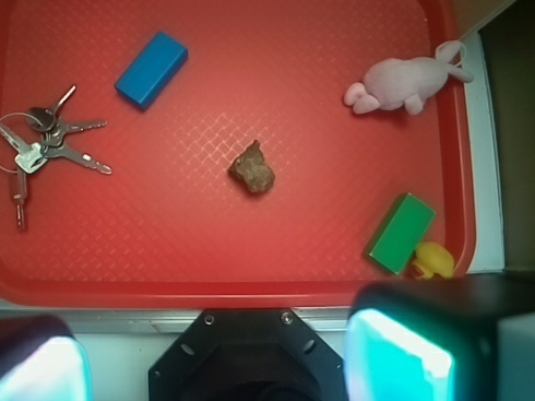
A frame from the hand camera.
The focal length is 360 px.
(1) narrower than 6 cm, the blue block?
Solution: Yes
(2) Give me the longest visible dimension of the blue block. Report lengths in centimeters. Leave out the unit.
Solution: 6.3
